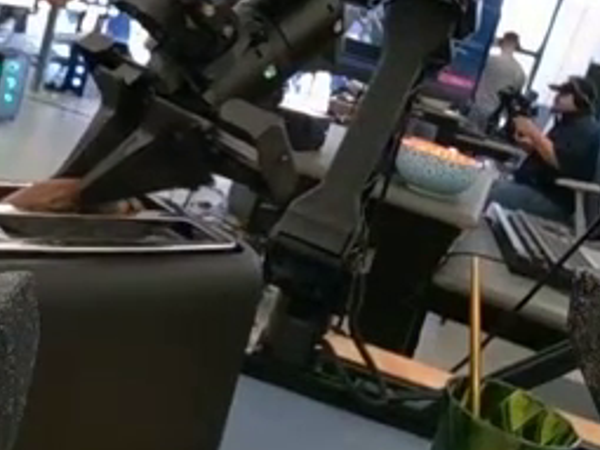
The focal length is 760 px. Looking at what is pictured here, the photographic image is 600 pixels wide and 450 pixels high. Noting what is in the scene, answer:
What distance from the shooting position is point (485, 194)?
3.485ft

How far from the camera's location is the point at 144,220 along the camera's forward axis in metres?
0.441

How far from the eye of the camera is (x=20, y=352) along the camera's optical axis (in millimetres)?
99

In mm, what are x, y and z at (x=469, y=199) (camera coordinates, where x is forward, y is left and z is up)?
(1031, -220, 36)

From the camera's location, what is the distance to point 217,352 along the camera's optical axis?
43.9cm

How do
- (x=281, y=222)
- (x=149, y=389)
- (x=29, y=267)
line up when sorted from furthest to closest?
(x=281, y=222)
(x=149, y=389)
(x=29, y=267)

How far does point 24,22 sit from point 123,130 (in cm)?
432.7

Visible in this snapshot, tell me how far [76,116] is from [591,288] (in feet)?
15.824

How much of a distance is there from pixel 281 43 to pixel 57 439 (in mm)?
250

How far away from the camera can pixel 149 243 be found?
40.2 centimetres

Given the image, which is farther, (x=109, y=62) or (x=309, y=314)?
(x=309, y=314)

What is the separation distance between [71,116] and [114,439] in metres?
4.513

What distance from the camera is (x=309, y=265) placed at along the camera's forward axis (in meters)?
0.680

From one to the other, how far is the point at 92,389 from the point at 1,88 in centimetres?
395.2

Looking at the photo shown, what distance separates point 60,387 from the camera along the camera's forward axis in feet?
1.183

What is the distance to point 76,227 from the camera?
389mm

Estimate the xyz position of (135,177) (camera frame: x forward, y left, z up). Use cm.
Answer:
(42.2, 9.3, 2.7)

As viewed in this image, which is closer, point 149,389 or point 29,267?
point 29,267

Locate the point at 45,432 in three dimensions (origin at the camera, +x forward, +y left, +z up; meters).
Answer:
(0.363, 0.123, -0.099)

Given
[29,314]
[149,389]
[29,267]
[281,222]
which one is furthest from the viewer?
[281,222]

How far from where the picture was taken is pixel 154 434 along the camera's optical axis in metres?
0.423

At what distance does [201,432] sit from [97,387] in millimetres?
96

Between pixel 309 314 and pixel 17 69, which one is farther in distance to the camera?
pixel 17 69
